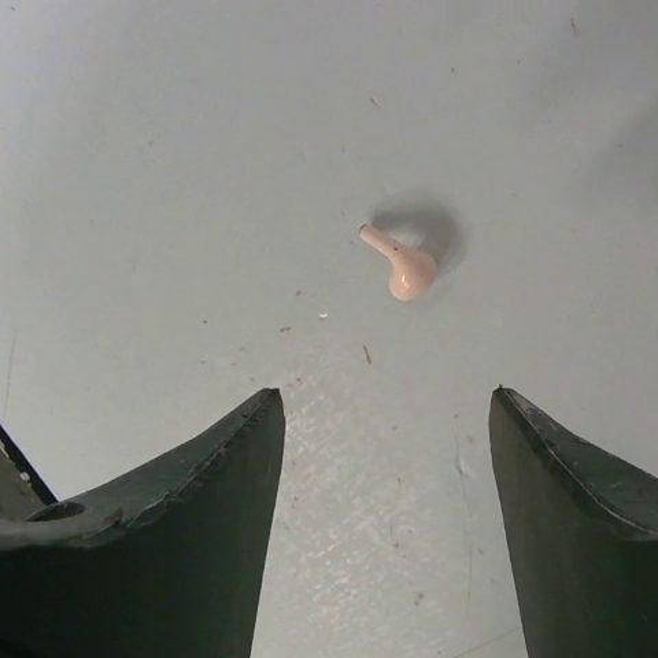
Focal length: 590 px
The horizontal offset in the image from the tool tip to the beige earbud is 0.4 inches right.
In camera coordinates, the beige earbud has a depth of 7.7 inches.
